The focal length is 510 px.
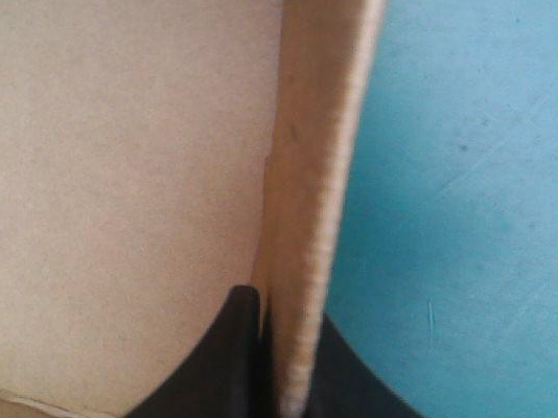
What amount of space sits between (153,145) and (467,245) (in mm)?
106

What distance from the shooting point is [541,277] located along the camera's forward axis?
6.46 inches

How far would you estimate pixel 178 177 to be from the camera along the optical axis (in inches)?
6.71

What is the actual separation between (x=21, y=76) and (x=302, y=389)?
14.8cm

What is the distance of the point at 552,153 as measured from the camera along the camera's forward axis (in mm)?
156

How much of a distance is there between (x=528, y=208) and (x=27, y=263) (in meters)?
0.170

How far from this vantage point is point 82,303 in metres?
0.186

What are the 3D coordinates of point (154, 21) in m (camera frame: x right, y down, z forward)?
(-0.040, -0.059, 0.161)

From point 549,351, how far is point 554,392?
1.4 cm

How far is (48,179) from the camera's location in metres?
0.178

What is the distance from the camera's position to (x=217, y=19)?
158 mm

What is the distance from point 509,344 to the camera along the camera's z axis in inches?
6.70

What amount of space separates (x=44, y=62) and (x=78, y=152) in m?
0.032

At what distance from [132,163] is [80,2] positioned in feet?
0.177

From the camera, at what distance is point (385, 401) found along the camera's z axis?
0.076 meters

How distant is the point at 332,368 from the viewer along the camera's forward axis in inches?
3.35

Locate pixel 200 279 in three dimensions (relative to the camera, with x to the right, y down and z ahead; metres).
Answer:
(-0.027, 0.024, 0.177)

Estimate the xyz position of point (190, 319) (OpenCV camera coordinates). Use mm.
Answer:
(-31, 38, 180)
